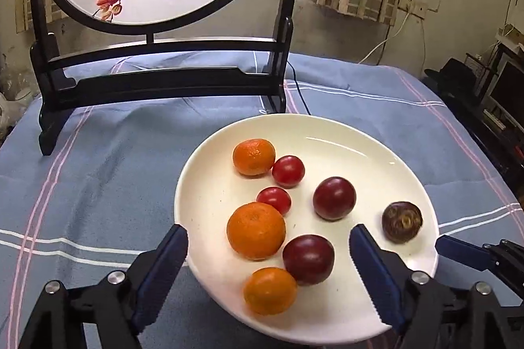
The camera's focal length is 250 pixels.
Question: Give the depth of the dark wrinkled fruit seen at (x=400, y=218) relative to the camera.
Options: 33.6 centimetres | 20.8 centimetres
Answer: 20.8 centimetres

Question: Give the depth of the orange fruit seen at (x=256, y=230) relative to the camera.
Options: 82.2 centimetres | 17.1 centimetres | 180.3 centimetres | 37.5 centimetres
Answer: 17.1 centimetres

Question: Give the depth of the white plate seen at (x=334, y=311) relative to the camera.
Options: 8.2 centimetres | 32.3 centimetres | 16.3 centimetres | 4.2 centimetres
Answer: 16.3 centimetres

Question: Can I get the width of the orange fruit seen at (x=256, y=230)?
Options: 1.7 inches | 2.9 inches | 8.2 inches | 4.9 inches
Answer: 1.7 inches

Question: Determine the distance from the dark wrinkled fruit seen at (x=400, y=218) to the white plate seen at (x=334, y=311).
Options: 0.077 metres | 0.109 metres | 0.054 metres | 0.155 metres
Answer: 0.109 metres

